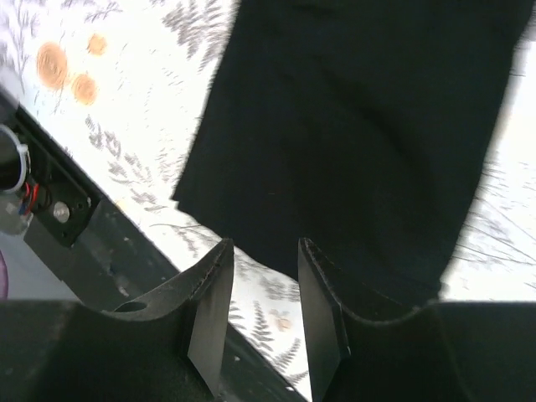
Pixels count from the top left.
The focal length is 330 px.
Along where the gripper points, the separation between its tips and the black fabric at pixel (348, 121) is 9 centimeters.
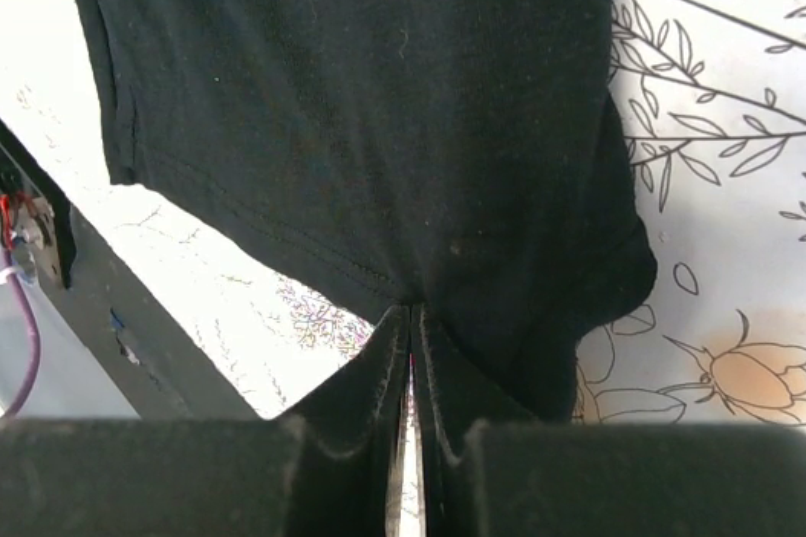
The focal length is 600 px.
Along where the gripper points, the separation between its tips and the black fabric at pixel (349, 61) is 4 centimeters.
